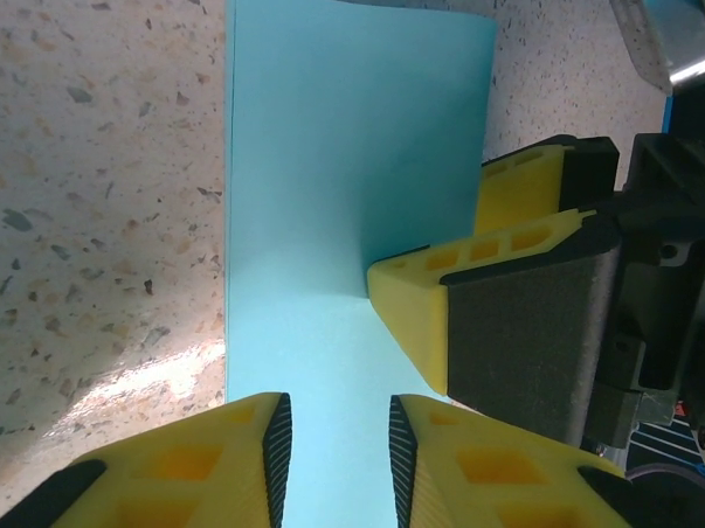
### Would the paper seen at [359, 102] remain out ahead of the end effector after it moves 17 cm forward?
nope

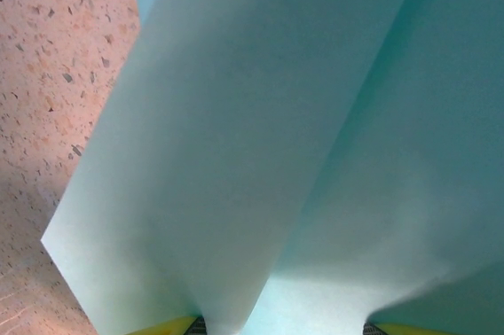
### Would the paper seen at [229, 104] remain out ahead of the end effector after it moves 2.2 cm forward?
nope

